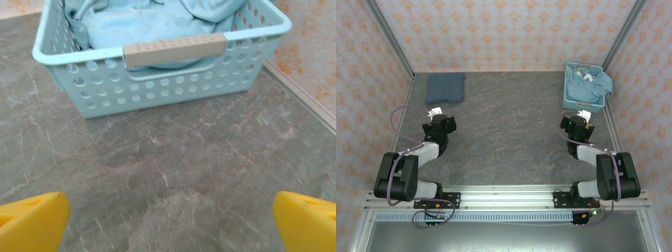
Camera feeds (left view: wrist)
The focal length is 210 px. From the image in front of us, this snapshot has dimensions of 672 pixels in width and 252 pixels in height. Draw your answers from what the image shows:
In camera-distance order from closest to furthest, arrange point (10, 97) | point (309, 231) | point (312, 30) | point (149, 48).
point (309, 231), point (149, 48), point (10, 97), point (312, 30)

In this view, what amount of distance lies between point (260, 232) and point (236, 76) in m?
0.142

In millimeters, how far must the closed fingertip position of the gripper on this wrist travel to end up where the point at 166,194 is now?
80

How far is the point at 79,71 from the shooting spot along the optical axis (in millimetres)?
158

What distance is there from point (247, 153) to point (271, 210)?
5.1 centimetres

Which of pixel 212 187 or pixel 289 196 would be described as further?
pixel 212 187

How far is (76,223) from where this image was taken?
0.514 ft

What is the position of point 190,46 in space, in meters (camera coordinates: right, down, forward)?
(0.016, -0.059, 0.154)

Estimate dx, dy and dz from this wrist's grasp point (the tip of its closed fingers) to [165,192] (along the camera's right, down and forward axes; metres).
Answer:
(-0.005, 0.022, 0.078)

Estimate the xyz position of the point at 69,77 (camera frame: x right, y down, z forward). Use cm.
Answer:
(-8.0, -3.7, 16.2)

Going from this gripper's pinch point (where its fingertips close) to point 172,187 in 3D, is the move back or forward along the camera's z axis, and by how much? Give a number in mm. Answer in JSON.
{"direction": "forward", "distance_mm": 80}

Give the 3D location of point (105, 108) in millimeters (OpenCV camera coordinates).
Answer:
(-65, -16, 206)

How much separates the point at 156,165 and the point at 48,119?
0.423 feet

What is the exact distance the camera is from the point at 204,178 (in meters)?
0.178

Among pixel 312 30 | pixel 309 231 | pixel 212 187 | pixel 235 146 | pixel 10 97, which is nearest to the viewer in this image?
pixel 309 231

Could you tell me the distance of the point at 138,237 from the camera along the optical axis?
151mm

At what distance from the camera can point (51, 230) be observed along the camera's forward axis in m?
0.081

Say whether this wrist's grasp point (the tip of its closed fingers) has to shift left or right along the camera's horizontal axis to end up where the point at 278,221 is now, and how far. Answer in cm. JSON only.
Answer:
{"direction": "right", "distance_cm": 4.8}

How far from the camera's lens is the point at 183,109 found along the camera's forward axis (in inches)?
8.82

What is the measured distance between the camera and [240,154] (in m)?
0.192

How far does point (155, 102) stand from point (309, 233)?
0.169 meters

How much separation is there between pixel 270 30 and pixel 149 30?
0.133 m

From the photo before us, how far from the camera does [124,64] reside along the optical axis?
158mm

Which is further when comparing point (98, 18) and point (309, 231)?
point (98, 18)

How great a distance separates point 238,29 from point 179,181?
0.603ft

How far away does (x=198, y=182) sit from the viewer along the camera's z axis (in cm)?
17.6

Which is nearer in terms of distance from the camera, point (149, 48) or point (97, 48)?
point (149, 48)
